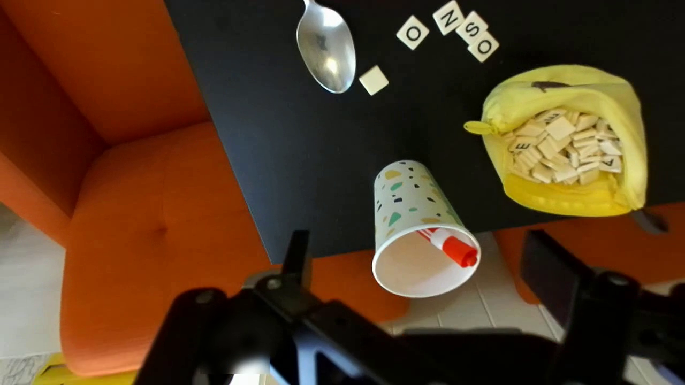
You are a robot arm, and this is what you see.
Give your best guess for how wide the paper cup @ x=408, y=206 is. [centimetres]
Approximately 7.9 centimetres.
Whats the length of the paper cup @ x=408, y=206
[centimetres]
Approximately 11.8 centimetres.
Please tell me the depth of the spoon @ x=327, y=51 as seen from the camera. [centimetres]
Approximately 30.4 centimetres.
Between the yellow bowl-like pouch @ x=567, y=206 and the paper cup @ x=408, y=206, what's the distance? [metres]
Approximately 0.177 metres.
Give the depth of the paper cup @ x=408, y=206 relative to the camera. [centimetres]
Approximately 31.2 centimetres.
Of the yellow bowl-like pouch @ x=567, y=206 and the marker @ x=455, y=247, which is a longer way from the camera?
The yellow bowl-like pouch.
